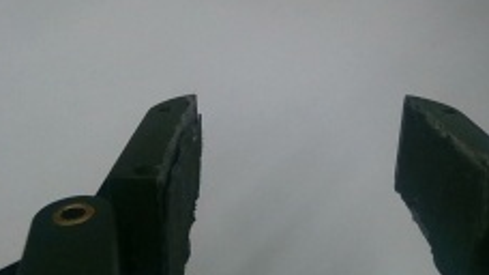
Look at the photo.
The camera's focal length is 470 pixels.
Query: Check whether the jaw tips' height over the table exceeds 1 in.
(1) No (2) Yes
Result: (2) Yes
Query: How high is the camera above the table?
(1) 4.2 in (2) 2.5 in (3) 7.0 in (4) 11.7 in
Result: (3) 7.0 in
